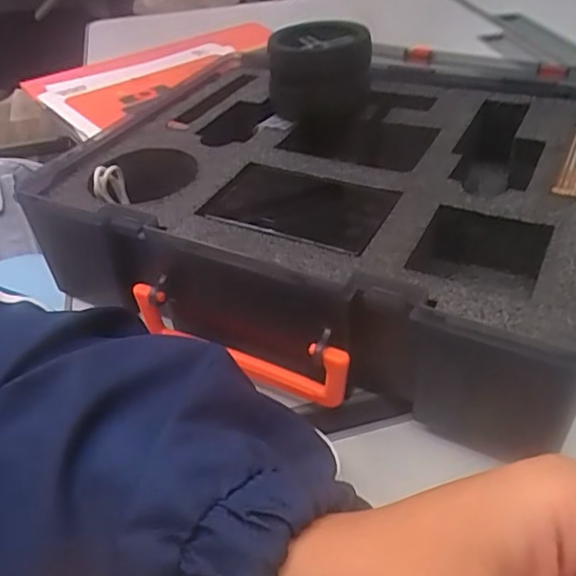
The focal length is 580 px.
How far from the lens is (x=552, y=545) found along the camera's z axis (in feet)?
0.41

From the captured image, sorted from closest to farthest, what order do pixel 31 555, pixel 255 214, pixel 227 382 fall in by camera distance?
pixel 31 555 → pixel 227 382 → pixel 255 214

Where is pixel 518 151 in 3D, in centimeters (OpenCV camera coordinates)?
(13.4, -7.9, 33.7)

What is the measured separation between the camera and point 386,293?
0.23 m

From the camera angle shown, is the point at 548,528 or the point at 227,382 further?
the point at 227,382

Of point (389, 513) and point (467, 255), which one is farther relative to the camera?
point (467, 255)

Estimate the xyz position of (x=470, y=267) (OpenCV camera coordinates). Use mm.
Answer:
(95, -10, 301)

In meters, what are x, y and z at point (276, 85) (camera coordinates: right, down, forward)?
(-0.008, -0.134, 0.383)

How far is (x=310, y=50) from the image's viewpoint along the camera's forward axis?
36.2 centimetres

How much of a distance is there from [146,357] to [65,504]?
0.06m

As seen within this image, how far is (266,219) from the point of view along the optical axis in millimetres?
288

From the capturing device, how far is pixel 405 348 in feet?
0.81

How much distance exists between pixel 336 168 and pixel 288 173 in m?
0.03

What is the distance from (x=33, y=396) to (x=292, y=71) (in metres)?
0.26

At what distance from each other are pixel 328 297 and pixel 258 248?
4.9 centimetres

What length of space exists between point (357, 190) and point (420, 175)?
0.120 feet

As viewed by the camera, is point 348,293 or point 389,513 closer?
point 389,513

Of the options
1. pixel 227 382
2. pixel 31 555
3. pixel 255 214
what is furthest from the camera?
pixel 255 214

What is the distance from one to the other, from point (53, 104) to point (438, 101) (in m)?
0.38

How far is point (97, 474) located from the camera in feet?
0.61

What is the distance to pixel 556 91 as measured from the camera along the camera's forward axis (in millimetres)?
369

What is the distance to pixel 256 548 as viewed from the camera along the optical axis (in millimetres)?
146

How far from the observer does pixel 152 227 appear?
0.28 meters
